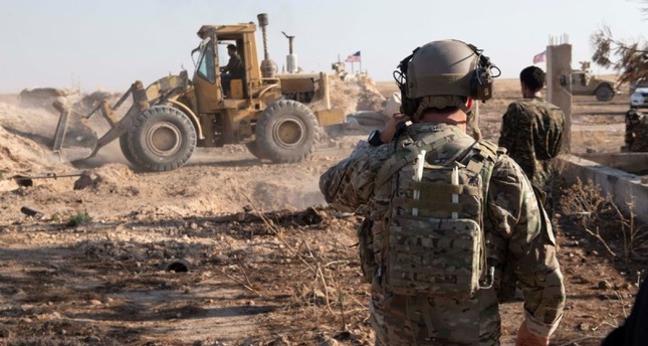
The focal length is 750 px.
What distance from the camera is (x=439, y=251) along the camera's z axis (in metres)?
2.10

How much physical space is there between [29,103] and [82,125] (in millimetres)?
4530

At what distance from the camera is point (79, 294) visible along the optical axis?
558cm

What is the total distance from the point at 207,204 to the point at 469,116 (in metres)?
8.11

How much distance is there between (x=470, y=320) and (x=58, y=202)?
8.47 metres

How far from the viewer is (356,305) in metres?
5.00

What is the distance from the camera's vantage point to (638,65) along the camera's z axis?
5.98m

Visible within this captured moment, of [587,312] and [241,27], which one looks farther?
[241,27]

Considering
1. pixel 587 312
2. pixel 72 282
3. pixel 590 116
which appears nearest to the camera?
pixel 587 312

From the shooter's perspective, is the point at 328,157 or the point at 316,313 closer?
the point at 316,313

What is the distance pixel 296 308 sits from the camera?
16.6ft

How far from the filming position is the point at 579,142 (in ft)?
53.0

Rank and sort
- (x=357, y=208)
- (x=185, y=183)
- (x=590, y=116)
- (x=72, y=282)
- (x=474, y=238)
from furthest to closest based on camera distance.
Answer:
(x=590, y=116) → (x=185, y=183) → (x=72, y=282) → (x=357, y=208) → (x=474, y=238)

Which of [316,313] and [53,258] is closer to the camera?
[316,313]

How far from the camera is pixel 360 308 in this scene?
4.78m

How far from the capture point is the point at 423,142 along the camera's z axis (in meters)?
2.22

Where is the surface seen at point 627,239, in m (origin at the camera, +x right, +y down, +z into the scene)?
(2.72, 0.60, 6.74)

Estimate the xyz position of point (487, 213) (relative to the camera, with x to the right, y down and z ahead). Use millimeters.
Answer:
(474, 118, 2178)

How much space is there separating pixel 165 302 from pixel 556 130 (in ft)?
9.67

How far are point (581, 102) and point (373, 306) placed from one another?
3136 cm

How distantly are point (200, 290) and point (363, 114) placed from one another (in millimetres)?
14632

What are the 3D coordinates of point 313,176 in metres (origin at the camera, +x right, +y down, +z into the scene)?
(-0.16, 0.06, 12.27)

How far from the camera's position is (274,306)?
516 centimetres
